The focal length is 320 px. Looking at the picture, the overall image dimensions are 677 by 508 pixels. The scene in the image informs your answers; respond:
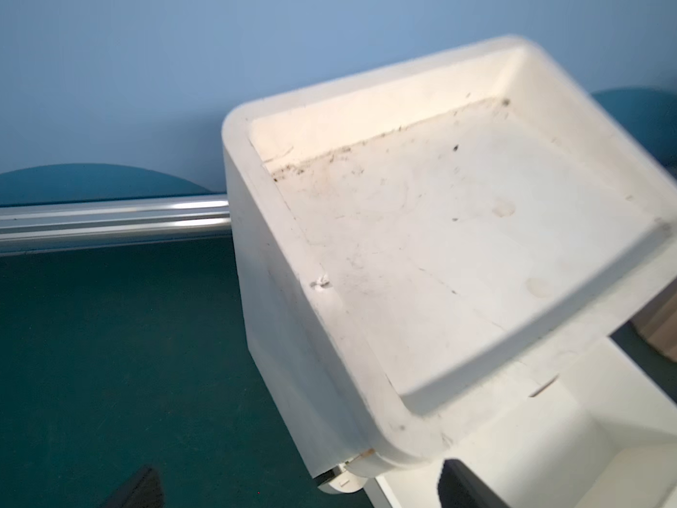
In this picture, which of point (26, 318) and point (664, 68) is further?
point (664, 68)

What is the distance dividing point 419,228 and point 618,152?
0.526 ft

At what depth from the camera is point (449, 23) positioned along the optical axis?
364mm

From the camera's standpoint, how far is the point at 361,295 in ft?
0.580

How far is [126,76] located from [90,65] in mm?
31

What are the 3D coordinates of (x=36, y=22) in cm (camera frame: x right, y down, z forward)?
(-25.5, -18.2, 26.2)

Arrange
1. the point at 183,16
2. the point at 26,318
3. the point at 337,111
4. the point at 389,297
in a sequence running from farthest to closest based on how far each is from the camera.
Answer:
the point at 26,318
the point at 183,16
the point at 337,111
the point at 389,297

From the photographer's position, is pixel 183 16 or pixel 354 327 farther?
pixel 183 16

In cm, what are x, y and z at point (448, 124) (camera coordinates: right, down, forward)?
(8.4, -9.3, 27.6)

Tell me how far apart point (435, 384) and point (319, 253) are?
87 mm

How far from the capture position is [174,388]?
1.120ft

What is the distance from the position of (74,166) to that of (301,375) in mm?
369

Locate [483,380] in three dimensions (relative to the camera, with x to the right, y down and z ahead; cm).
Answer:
(6.5, 5.5, 15.4)

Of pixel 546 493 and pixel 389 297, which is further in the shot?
pixel 546 493

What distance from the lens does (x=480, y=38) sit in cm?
38.4

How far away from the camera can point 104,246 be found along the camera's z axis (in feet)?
1.380

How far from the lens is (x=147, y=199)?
382 millimetres

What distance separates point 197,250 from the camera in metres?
0.447

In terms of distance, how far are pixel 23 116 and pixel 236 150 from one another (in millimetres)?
309

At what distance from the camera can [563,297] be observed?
20.0 cm

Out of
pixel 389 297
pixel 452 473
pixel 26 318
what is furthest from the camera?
pixel 26 318

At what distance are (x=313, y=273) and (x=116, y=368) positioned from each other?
0.332 metres

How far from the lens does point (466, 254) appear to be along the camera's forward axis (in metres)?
0.206
